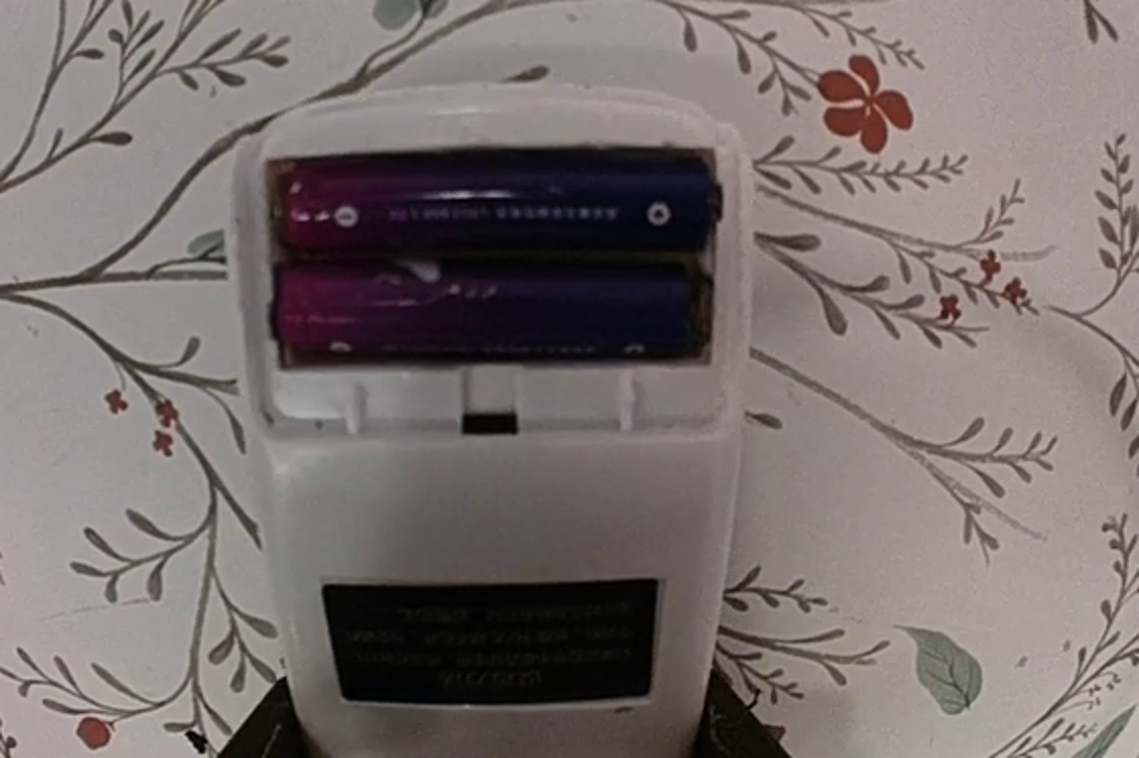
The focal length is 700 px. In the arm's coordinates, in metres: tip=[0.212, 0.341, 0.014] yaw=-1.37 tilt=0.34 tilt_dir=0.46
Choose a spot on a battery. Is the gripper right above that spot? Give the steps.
Battery: at (440, 202)
Spot straight below the gripper: (500, 709)
Offset right in the picture ~ -0.002 m
Offset up in the picture ~ 0.070 m
Picture right, in the arm's axes = (cos(yaw), sin(yaw)) = (cos(-1.37), sin(-1.37)) = (0.199, -0.980)
Picture up, in the arm's axes = (-sin(yaw), cos(yaw)) = (0.980, 0.199)
Move = offset right * picture right + offset up * picture up = -0.002 * (0.199, -0.980) + 0.070 * (0.980, 0.199) = (0.068, 0.016) m
New position = tip + move = (0.212, 0.341) + (0.068, 0.016) = (0.280, 0.357) m
Distance to move = sqrt(0.068**2 + 0.016**2) = 0.070 m
Lined up (within 0.02 m)? 0.070 >= 0.02, so no
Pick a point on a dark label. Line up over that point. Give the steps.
Dark label: at (525, 643)
Spot straight below the gripper: (500, 709)
Offset right in the picture ~ 0.005 m
Offset up in the picture ~ 0.024 m
Picture right, in the arm's axes = (cos(yaw), sin(yaw)) = (cos(-1.37), sin(-1.37)) = (0.199, -0.980)
Picture up, in the arm's axes = (-sin(yaw), cos(yaw)) = (0.980, 0.199)
Move = offset right * picture right + offset up * picture up = 0.005 * (0.199, -0.980) + 0.024 * (0.980, 0.199) = (0.025, 0.000) m
New position = tip + move = (0.212, 0.341) + (0.025, 0.000) = (0.237, 0.341) m
Distance to move = sqrt(0.025**2 + 0.000**2) = 0.025 m
Lined up already (within 0.02 m)? 0.025 >= 0.02, so no
